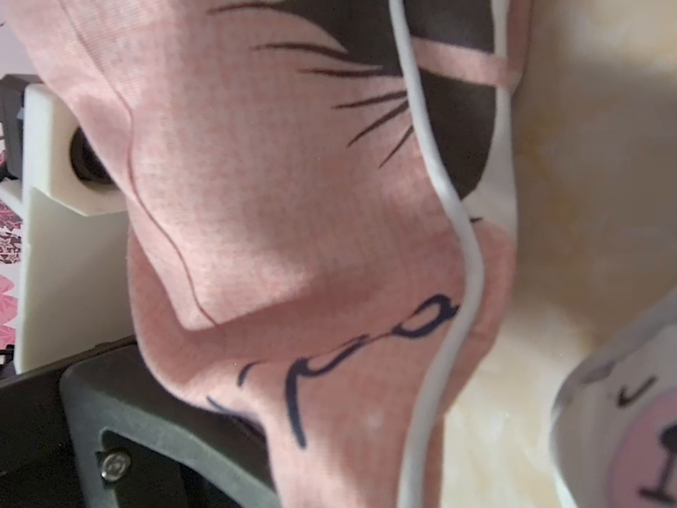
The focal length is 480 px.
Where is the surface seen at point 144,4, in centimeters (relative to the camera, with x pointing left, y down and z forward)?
(3.4, -4.1, 8.7)

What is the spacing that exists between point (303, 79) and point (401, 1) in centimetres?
2.5

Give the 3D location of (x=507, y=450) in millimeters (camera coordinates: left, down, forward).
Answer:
(-57, 61, 157)

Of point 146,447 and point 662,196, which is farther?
point 146,447

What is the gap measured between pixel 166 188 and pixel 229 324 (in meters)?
0.028

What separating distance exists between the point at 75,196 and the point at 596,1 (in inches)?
5.42

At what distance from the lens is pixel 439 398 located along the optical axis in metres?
0.078

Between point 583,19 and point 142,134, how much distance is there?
9.9 centimetres

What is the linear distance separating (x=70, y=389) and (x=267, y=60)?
0.328ft

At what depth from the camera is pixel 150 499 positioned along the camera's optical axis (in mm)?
134

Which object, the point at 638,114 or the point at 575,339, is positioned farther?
the point at 575,339

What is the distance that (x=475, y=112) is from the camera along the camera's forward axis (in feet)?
0.323

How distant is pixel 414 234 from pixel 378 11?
42 millimetres

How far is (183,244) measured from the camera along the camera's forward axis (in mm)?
99

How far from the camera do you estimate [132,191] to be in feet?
0.327

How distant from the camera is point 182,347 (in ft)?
0.344

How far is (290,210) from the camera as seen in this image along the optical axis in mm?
94

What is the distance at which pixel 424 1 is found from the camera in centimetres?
9.7

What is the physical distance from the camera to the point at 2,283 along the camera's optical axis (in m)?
0.587

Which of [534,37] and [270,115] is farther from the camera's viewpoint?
[534,37]

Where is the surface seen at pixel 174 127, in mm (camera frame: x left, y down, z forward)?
(30, -22, 91)
